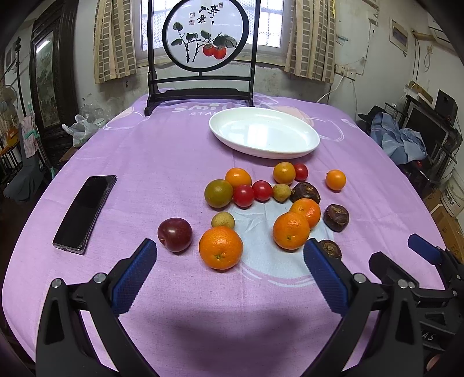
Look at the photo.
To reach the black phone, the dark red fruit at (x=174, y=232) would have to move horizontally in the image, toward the left.
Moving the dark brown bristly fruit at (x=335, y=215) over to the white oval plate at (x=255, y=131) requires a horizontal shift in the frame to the left.
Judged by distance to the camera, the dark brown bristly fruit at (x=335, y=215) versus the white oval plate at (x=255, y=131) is closer.
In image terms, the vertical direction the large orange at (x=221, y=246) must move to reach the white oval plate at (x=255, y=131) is up.
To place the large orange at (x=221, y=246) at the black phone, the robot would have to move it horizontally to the left in the image.
